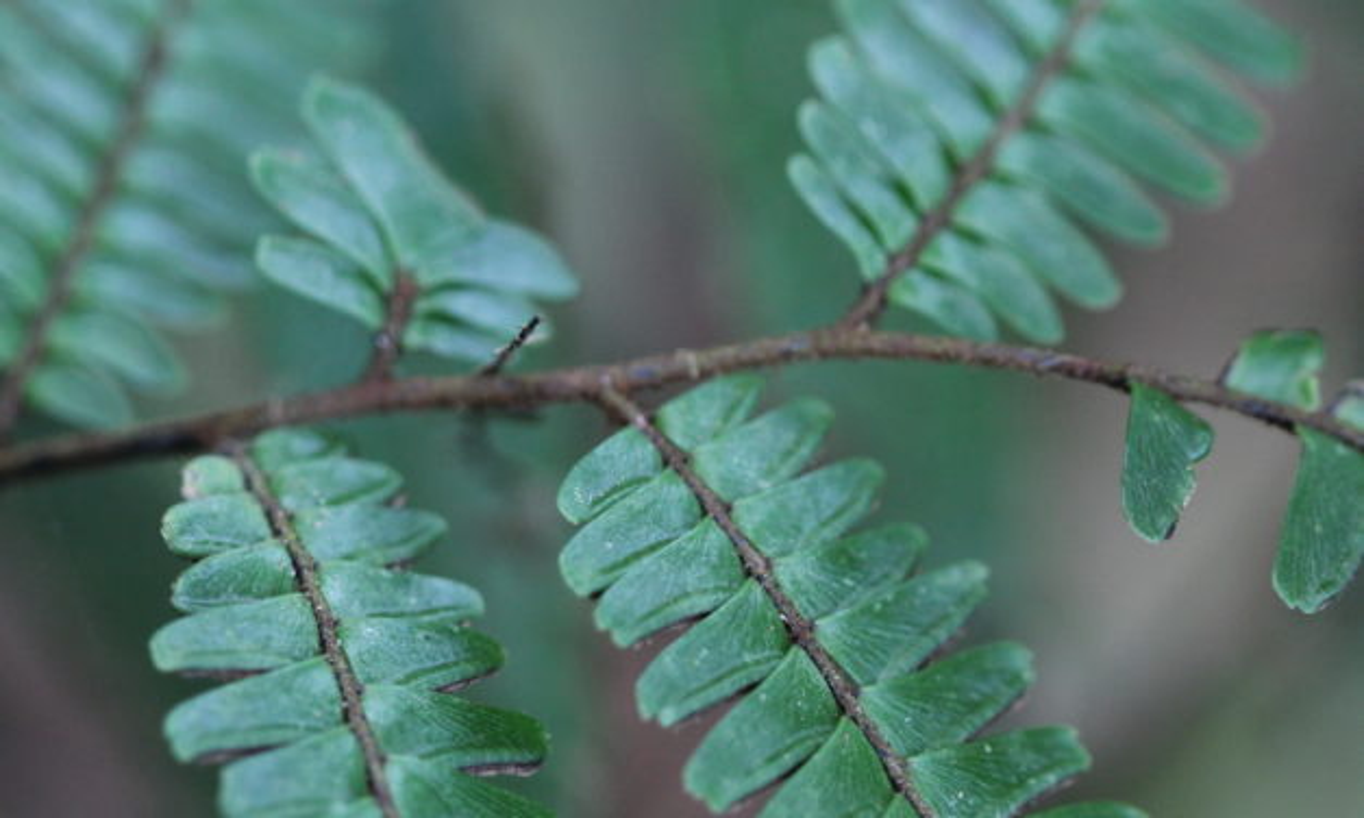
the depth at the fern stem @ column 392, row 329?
Approximately 19.1 cm
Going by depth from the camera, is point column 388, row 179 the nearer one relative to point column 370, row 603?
No
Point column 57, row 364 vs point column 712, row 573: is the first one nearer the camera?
No
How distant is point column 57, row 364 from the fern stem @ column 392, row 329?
Approximately 4.0 cm
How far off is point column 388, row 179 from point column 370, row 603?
Approximately 4.4 cm
